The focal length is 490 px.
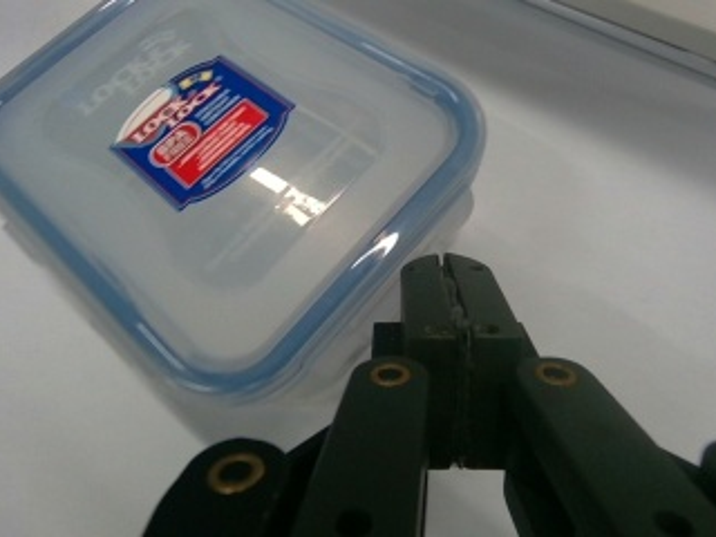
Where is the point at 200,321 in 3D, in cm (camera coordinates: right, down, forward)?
(-4.6, 1.5, 14.8)

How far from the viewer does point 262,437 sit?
126 millimetres

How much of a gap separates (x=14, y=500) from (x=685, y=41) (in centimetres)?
25.2

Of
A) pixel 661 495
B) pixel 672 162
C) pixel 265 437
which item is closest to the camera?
pixel 661 495

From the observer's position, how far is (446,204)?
0.512 ft

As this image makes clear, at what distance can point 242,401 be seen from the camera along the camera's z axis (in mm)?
131

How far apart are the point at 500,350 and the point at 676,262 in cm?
9.3

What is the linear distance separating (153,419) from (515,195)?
13.1 centimetres

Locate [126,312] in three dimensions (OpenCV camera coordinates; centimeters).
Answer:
(-7.2, 1.4, 15.7)

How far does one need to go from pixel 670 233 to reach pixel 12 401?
0.209 metres

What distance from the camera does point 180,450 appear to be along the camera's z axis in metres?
0.144

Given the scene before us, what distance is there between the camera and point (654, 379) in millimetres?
124

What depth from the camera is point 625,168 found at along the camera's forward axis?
15.0 cm

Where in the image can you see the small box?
(204,202)

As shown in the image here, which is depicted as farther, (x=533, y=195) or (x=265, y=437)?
(x=533, y=195)

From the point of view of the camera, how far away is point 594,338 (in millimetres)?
132

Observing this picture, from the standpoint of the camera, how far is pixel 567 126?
16.0cm

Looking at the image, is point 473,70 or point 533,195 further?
point 473,70
